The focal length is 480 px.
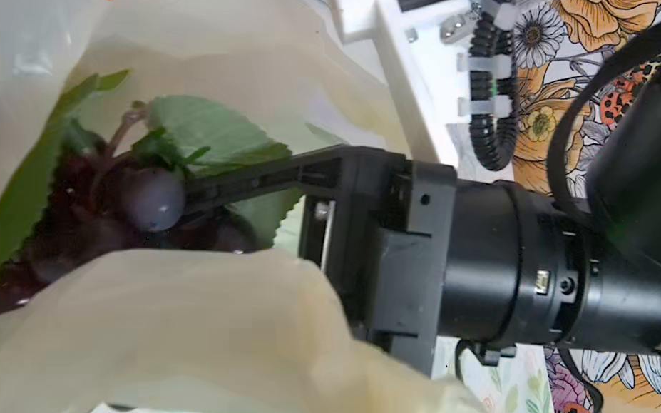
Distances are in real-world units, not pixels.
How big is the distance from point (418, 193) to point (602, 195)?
0.065m

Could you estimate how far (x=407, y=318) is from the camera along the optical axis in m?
0.135

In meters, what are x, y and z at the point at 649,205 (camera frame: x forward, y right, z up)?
(0.126, 0.093, 0.000)

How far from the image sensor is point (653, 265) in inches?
5.30

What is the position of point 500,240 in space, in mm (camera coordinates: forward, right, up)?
(159, 59, -11)

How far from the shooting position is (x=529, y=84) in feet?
2.861

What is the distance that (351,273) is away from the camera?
154 mm

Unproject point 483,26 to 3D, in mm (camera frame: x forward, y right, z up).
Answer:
(170, 58, 64)

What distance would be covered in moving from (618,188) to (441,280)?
0.205 feet

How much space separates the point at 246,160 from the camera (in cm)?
16.9

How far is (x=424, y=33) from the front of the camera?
0.166 meters

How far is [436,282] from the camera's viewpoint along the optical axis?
134 mm

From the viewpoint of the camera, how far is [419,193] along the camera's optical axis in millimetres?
132

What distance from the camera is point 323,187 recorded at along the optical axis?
0.155 metres
